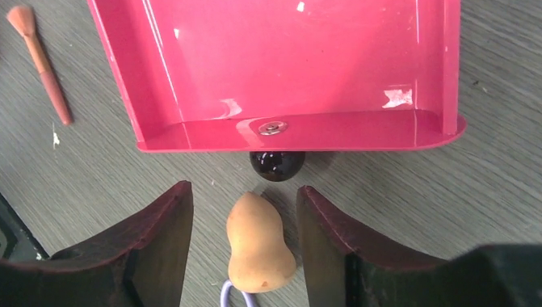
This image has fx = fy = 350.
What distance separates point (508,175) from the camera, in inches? 6.7 in
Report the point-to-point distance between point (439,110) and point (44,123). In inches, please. 12.3 in
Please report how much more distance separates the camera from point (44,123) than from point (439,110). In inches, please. 5.7 in
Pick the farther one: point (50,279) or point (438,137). point (438,137)
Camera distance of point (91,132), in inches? 10.9 in
